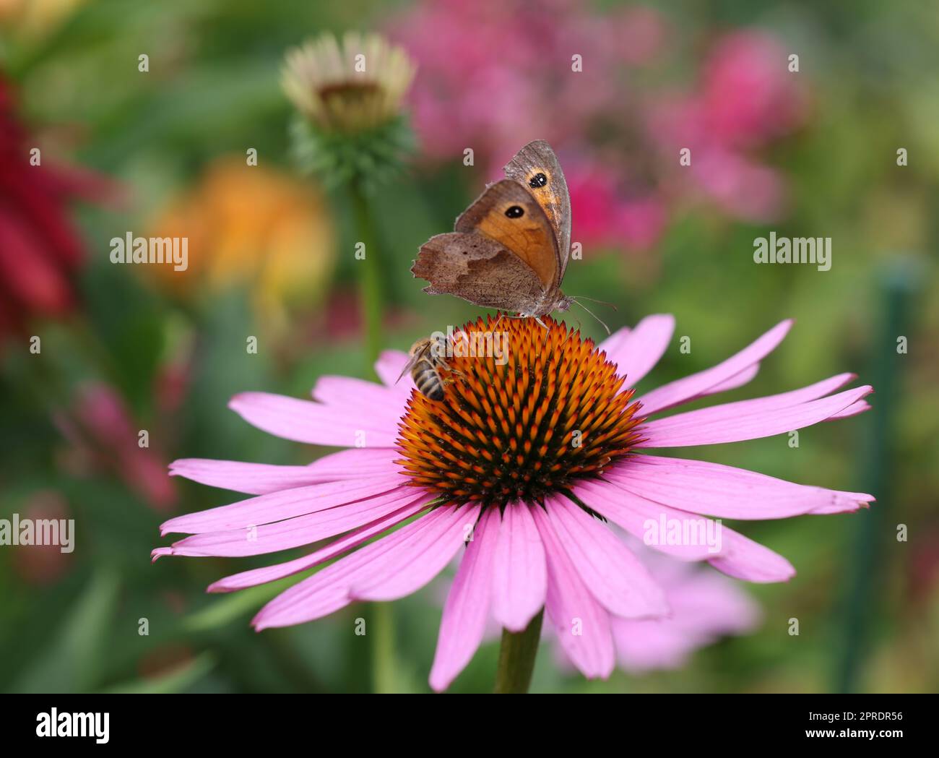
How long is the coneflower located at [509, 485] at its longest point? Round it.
Roughly 0.11 metres at its longest.
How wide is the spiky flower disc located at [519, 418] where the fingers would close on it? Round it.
roughly 0.04 metres
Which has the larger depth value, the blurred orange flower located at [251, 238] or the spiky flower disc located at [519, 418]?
The blurred orange flower is farther.
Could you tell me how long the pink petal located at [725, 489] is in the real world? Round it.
0.04 metres.
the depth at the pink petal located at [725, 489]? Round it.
I'd say 0.22 metres.
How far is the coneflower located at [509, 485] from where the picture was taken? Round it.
I'd estimate 0.23 metres.
